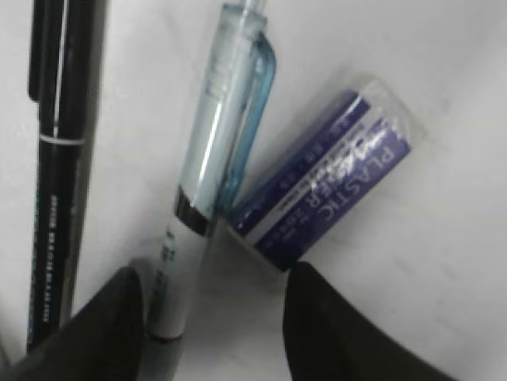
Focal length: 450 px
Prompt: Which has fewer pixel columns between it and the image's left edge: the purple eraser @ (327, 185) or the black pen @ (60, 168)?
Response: The black pen.

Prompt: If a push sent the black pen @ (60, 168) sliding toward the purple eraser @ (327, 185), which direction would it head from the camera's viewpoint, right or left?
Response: Right.

